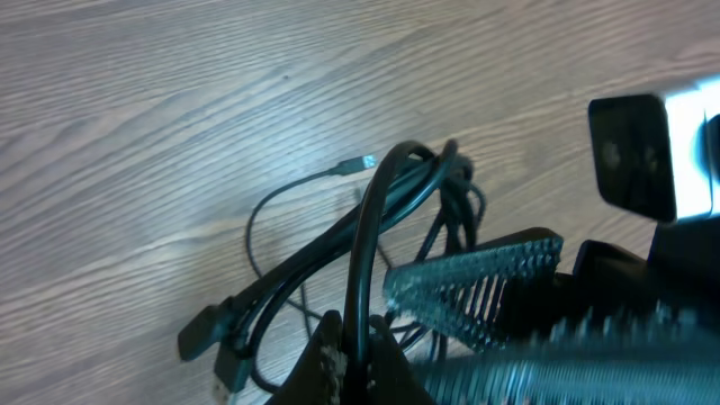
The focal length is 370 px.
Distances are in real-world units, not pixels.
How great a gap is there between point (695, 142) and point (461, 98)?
0.321 m

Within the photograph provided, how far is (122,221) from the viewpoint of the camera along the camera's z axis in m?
0.315

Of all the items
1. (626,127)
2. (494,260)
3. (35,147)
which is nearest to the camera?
(626,127)

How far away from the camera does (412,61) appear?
39.1cm

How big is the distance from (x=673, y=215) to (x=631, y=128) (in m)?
0.030

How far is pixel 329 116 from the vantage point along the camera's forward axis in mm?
365

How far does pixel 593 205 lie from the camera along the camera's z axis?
448 millimetres

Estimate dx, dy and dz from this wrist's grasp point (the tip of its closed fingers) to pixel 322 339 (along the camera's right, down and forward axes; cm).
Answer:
(-0.7, -0.5, -1.9)

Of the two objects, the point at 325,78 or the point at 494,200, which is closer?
the point at 325,78

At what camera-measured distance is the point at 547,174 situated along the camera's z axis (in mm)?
431

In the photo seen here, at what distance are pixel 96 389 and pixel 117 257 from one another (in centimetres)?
11.2

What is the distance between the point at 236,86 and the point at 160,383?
0.276 meters

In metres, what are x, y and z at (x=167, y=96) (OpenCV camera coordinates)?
(-0.175, -0.096, 0.327)

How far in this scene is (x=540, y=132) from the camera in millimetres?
430

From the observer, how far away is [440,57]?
399 millimetres

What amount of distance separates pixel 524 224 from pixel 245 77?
34.0 cm

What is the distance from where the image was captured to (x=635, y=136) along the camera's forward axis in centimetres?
11.7

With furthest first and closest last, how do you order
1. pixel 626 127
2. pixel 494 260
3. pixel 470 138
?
pixel 470 138, pixel 494 260, pixel 626 127

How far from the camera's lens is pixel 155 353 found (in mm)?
319

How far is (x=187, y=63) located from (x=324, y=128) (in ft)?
0.452

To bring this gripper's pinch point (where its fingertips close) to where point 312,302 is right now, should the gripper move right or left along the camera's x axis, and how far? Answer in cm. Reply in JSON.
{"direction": "left", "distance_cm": 4.7}

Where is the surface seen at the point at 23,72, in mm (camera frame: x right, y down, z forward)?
(-280, -108, 300)

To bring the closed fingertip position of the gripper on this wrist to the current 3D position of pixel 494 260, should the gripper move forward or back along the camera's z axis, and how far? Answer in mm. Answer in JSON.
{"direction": "forward", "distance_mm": 59}

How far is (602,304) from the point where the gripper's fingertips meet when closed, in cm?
9.8

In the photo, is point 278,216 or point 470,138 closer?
point 278,216

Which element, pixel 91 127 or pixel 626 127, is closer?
pixel 626 127

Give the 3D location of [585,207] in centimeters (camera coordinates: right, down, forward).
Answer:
(27.5, 0.5, 44.5)
